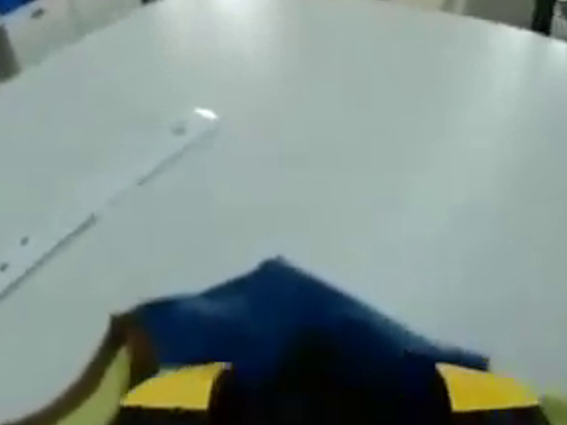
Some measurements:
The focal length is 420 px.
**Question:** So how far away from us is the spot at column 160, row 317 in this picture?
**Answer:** 0.26 meters.

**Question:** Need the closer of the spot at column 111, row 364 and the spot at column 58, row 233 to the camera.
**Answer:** The spot at column 111, row 364.

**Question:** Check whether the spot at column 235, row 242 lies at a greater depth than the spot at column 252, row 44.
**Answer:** No.

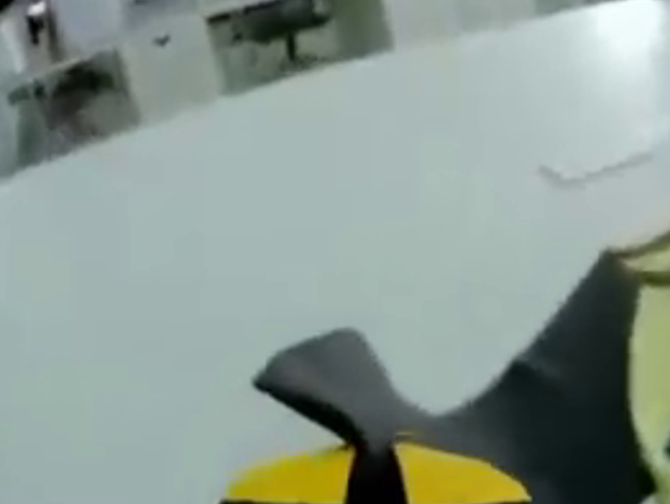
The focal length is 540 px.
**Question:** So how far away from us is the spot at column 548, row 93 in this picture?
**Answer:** 0.75 meters.

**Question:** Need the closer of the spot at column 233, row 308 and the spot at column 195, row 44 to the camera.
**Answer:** The spot at column 233, row 308.

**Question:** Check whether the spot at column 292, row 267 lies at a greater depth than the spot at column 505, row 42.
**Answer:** No.

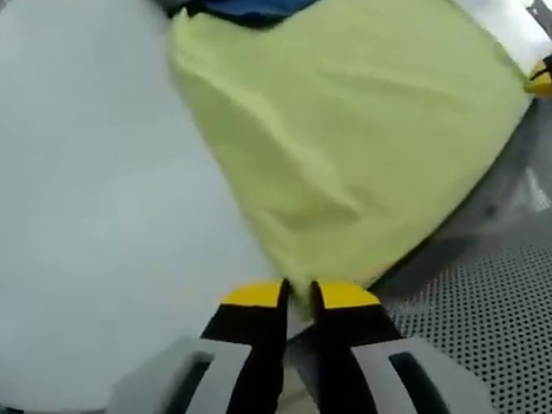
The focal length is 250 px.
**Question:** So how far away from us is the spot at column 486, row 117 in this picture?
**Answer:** 0.15 meters.

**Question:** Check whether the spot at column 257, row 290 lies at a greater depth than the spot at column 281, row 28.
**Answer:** No.

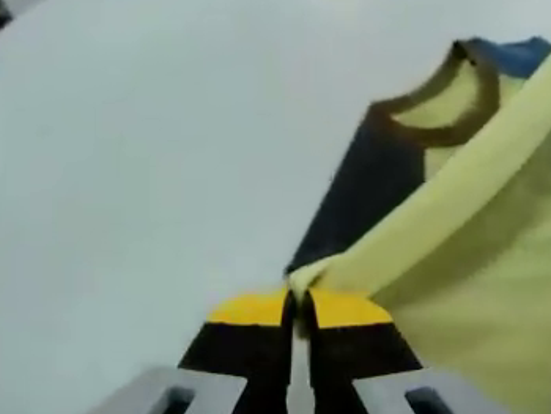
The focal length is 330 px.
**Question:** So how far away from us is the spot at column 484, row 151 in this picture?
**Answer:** 0.14 meters.

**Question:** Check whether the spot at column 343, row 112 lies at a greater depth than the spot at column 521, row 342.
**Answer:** Yes.

